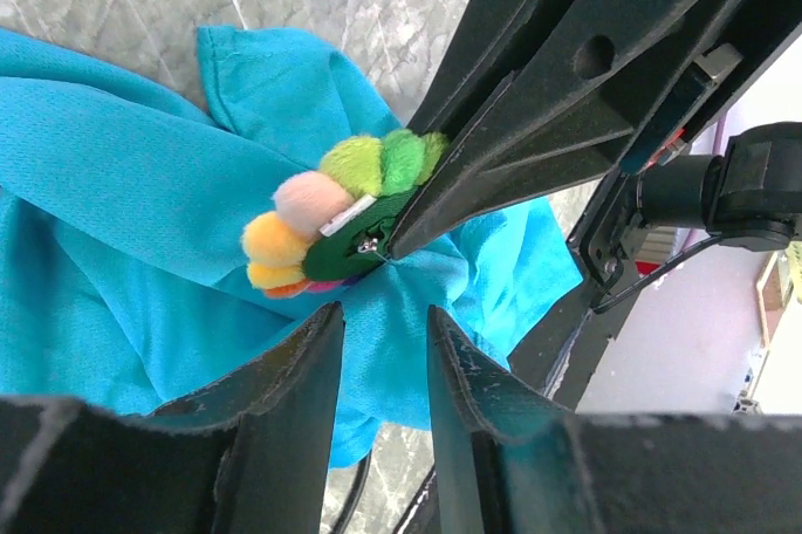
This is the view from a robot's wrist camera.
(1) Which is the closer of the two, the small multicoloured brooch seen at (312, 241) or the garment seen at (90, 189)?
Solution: The small multicoloured brooch
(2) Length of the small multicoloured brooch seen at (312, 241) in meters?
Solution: 0.065 m
